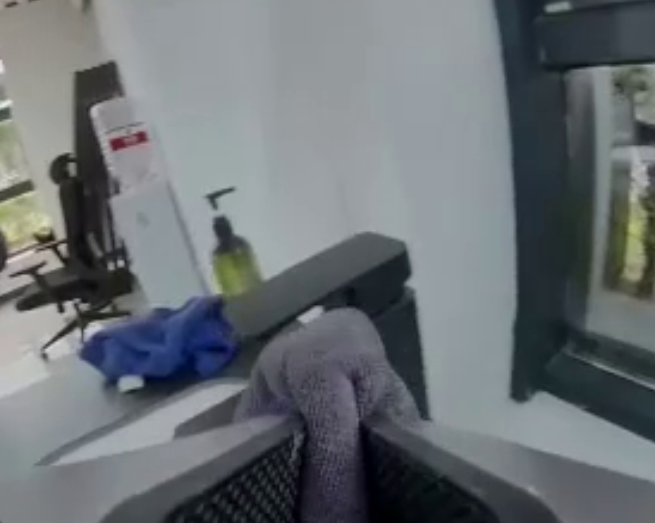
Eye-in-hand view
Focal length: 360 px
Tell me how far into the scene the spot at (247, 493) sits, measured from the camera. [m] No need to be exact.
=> It's 0.08 m away.
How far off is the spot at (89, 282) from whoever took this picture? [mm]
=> Roughly 1991 mm.
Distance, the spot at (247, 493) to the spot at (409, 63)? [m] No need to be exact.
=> 0.39 m or so.
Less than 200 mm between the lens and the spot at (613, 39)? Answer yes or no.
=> No
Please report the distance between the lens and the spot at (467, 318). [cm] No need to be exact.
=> Approximately 51 cm.
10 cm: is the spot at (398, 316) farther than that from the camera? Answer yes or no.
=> Yes
